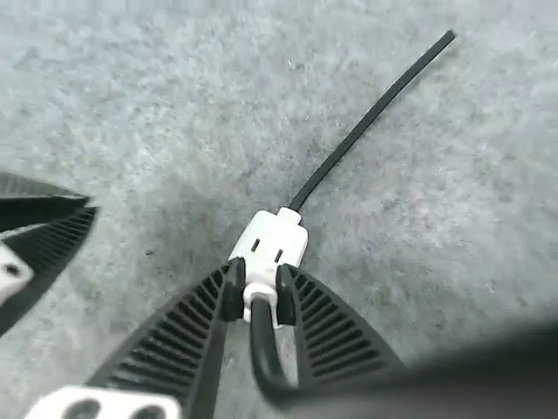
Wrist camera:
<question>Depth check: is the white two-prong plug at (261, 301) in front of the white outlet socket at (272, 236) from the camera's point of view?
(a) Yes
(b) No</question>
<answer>(a) Yes</answer>
